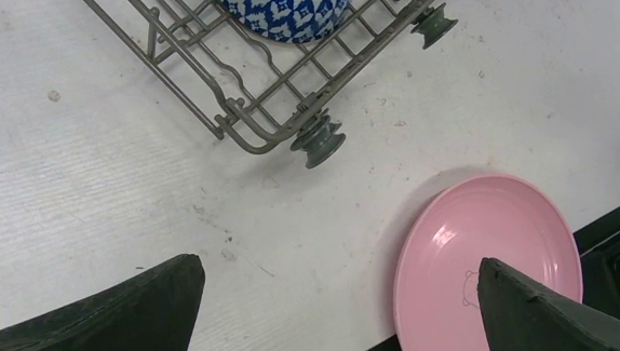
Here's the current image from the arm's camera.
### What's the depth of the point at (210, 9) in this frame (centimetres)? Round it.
Roughly 34 centimetres.

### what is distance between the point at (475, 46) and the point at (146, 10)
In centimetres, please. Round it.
Roughly 28 centimetres.

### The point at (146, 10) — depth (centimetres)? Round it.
Roughly 31 centimetres.

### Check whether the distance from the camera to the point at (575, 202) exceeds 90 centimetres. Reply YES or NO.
NO.

